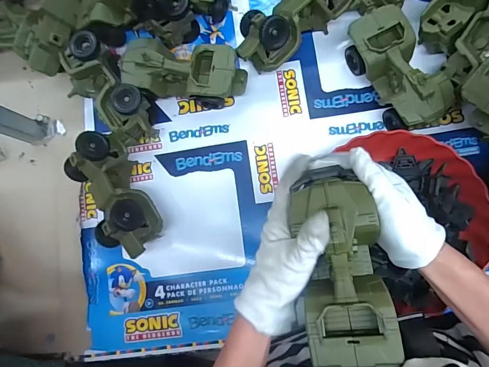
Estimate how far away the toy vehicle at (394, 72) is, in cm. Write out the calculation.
Edges: (364, 14), (438, 122)
Real size ≈ 18.8 cm
Size in pixels = √((438 - 364)² + (122 - 14)²) = 131 px
Focal length ≈ 340 px
Depth = focal length · real size / size in pixels = 340 · 18.8 / 131 = 48.8 cm
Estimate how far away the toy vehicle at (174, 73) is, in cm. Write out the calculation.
Edges: (120, 65), (247, 76)
Real size ≈ 19.8 cm
Size in pixels = √((247 - 120)² + (76 - 65)²) = 127 px
Depth = focal length · real size / size in pixels = 340 · 19.8 / 127 = 53.0 cm
